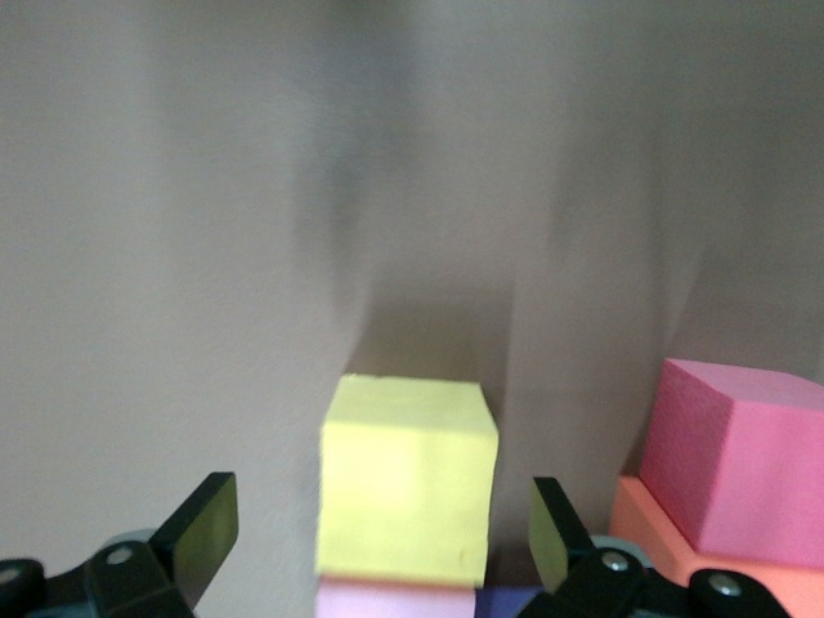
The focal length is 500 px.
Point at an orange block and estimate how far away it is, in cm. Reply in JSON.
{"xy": [639, 522], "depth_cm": 21.5}
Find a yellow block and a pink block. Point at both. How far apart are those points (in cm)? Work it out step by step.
Yellow block: at (407, 444), depth ≈ 17.3 cm
Pink block: at (341, 598), depth ≈ 18.6 cm
Offset in the image plane ≈ 6.6 cm
Depth offset = 18.6 − 17.3 = 1.3 cm
Distance = √(offset in the image plane² + depth offset²) = √(6.6² + 1.3²) = 6.7 cm
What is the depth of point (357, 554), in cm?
18.3
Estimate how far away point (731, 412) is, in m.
0.176
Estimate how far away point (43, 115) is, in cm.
21.2
